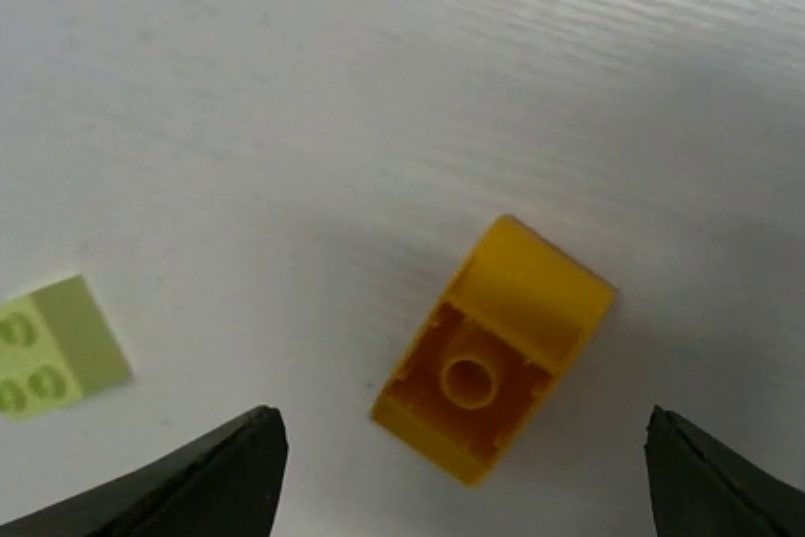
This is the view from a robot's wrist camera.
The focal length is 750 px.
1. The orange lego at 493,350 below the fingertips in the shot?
No.
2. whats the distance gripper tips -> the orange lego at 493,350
About 2.4 cm from the orange lego at 493,350.
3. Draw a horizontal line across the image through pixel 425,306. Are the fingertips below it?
Yes.
